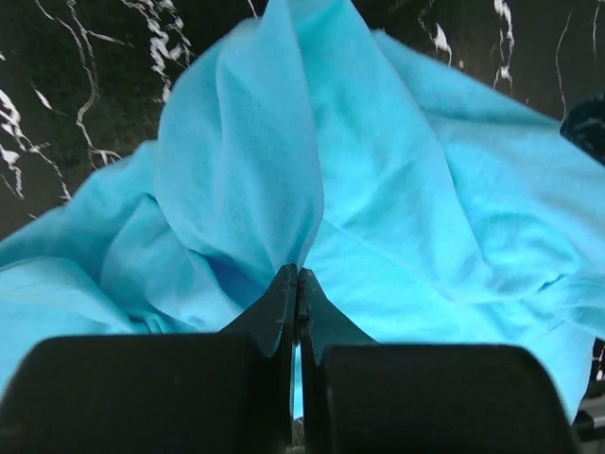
The range from the camera to the surface at 381,125 is 0.20 meters.
From the look of it, the surface at 490,39 is 0.21 meters from the camera.
The z-distance from the camera to the surface at 204,200 is 0.17 meters.
The depth of the surface at 583,213 is 0.21 meters.
Between the surface at 52,131 and the surface at 404,287, the more distant from the lens is the surface at 404,287.
The surface at 490,39 lies at a distance from the surface at 404,287 of about 0.16 meters.
